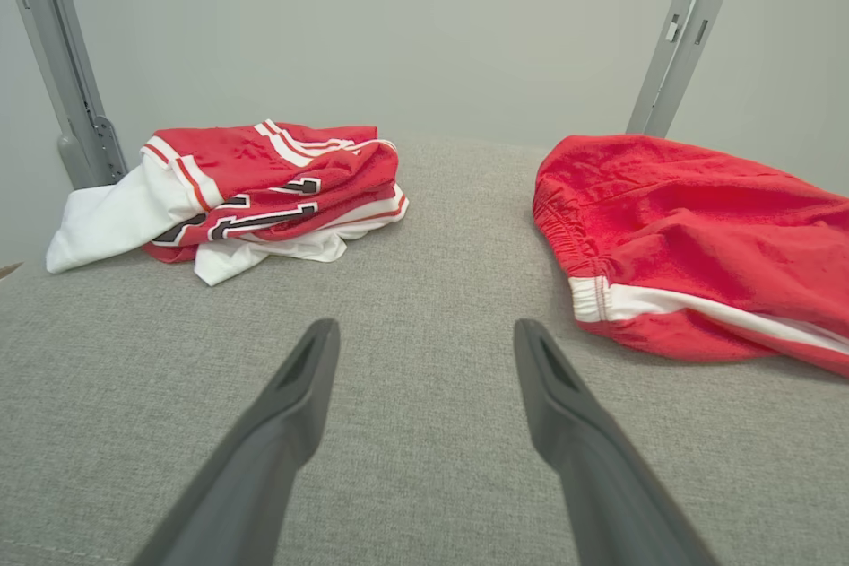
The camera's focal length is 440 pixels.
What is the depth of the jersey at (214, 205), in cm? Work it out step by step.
Real size ~ 22.3 cm
Opposite edges: (63, 219), (401, 188)
Size in the image = sqrt((401 - 63)**2 + (219 - 188)**2) = 339 px
Distance from the camera = focal length * real size / size in the image = 440 * 22.3 / 339 = 28.9 cm
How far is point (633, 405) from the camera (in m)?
0.222
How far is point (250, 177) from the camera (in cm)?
27.1
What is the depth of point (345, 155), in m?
0.264
